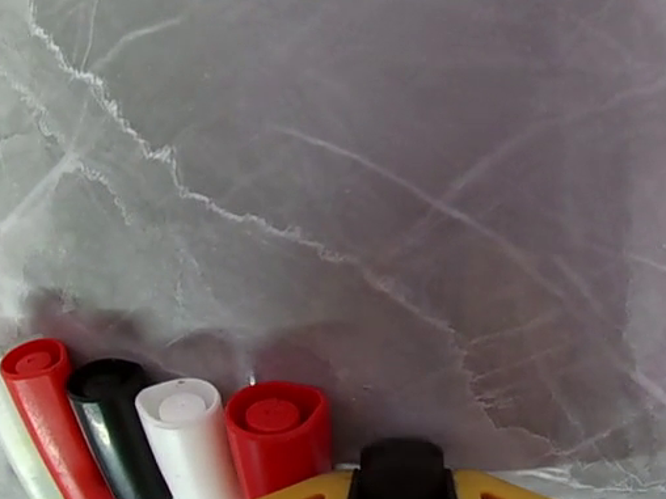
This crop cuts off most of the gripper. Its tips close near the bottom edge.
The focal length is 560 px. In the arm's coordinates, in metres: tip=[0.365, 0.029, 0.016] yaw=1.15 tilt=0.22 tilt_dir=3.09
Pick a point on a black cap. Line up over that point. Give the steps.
Black cap: pixel (401, 468)
Where the gripper would land: (411, 490)
Error right in the image ≈ -0.001 m
Error up in the image ≈ 0.010 m
Image right, in the arm's axes = (cos(yaw), sin(yaw)) = (cos(1.15), sin(1.15)) = (0.408, 0.913)
Image up, in the arm's axes = (-sin(yaw), cos(yaw)) = (-0.913, 0.408)
Move = error right × image right + error up × image up = -0.001 × (0.408, 0.913) + 0.010 × (-0.913, 0.408) = (-0.010, 0.003) m
Target = tip + move = (0.365, 0.029) + (-0.010, 0.003) = (0.355, 0.032) m
Distance to move = √((-0.010)² + 0.003²) = 0.010 m
Lined up before moving (within 0.02 m)? 0.010 < 0.02, so yes
